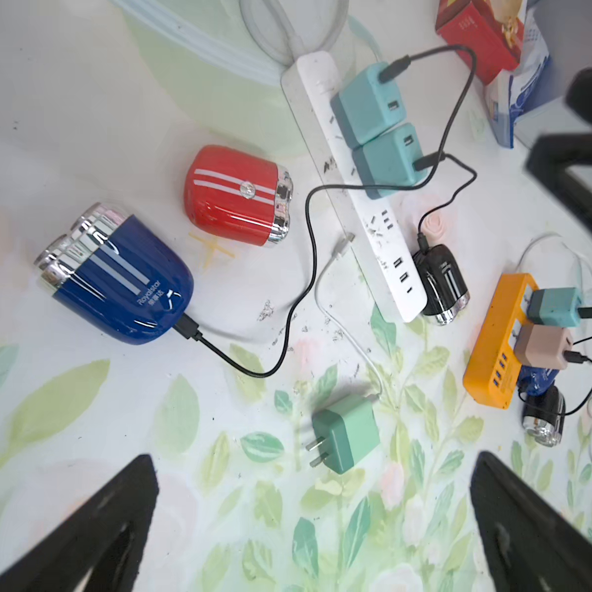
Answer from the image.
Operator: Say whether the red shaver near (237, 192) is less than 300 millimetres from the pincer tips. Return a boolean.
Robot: true
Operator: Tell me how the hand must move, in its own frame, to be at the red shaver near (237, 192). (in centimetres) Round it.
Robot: left: 5 centimetres; up: 4 centimetres; forward: 15 centimetres
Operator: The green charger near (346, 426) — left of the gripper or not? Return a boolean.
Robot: false
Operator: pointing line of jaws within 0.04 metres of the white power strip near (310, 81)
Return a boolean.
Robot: false
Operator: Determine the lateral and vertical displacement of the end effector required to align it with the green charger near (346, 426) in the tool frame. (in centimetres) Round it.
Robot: right: 2 centimetres; down: 12 centimetres
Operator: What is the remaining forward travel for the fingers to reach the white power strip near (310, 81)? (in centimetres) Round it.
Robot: 23 centimetres
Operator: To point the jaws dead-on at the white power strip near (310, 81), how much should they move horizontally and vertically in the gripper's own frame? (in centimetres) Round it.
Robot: left: 1 centimetre; up: 10 centimetres
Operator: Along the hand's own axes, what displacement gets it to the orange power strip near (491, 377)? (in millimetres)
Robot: right: 188 millimetres; down: 157 millimetres; forward: 218 millimetres
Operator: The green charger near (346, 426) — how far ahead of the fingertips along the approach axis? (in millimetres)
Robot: 120 millimetres
